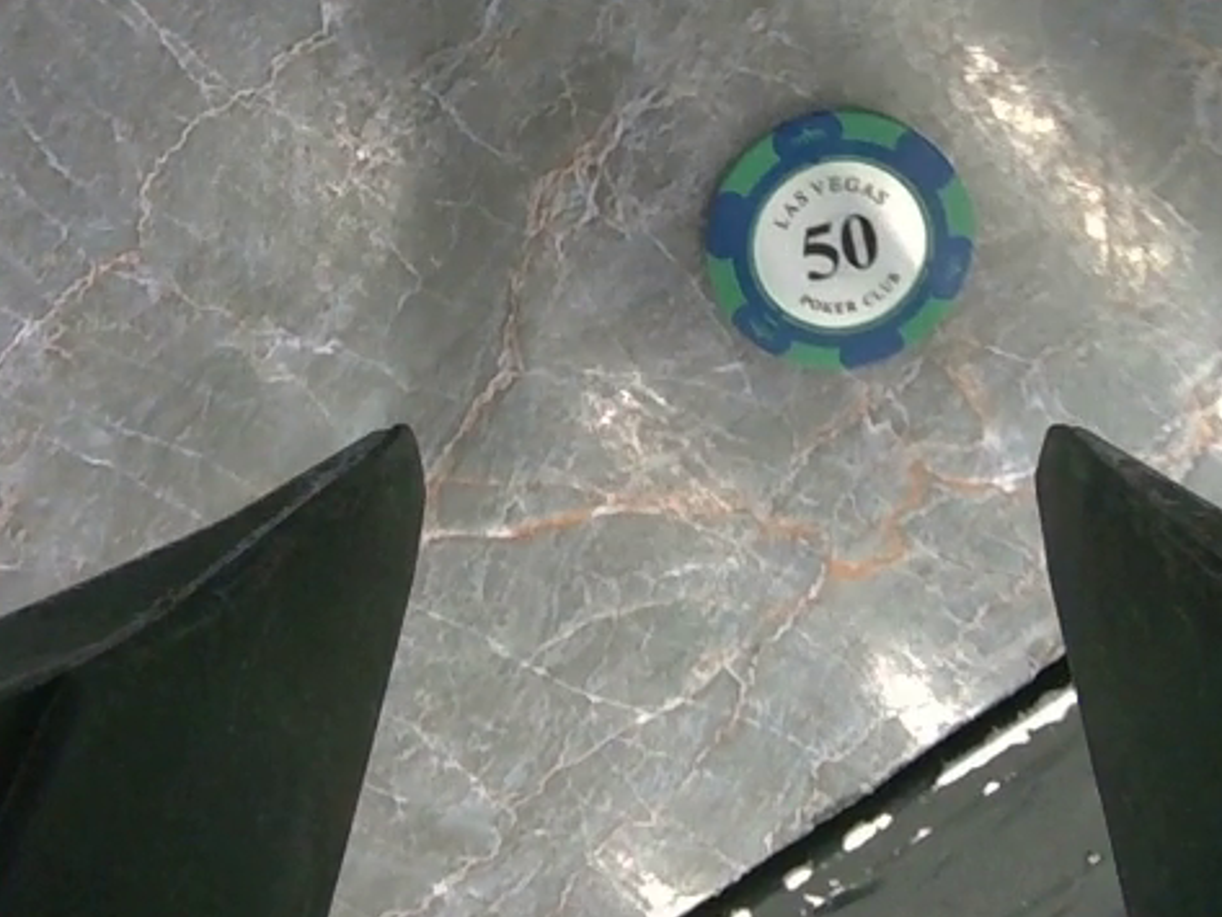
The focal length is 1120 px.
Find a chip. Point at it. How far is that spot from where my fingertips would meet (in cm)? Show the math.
Where the fingertips would meet: at (728, 456), depth: about 14.9 cm
Chip: at (843, 220), depth: about 16.6 cm
Forward = object depth - fingertip depth = 16.6 - 14.9 = 1.7 cm
Right of the fingertips: about 1.7 cm
Down from the fingertips: about -3.3 cm
Straight-line distance = sqrt(forward^2 + right^2 + down^2) = sqrt(1.7^2 + 1.7^2 + (-3.3)^2) = 4.1 cm
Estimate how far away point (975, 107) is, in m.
0.164
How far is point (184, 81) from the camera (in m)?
0.154
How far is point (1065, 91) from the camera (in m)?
0.164
